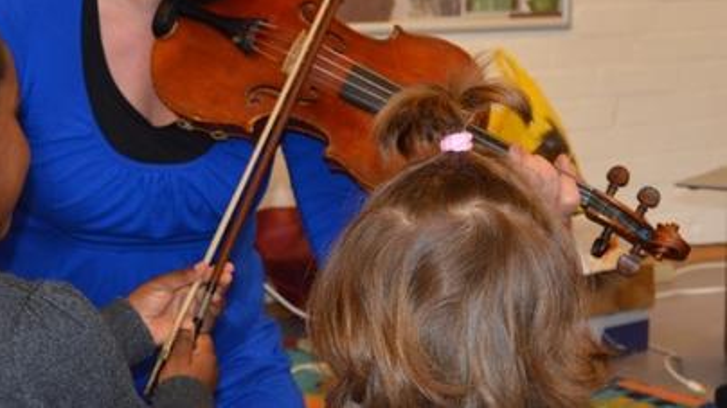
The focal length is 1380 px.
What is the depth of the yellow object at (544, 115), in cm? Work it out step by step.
Edges: (497, 48), (576, 166)
Physical size ≈ 31.4 cm
Size in pixels = √((576 - 497)² + (166 - 48)²) = 142 px
Distance from the camera = focal length × physical size / size in pixels = 1380 × 31.4 / 142 = 305.2 cm
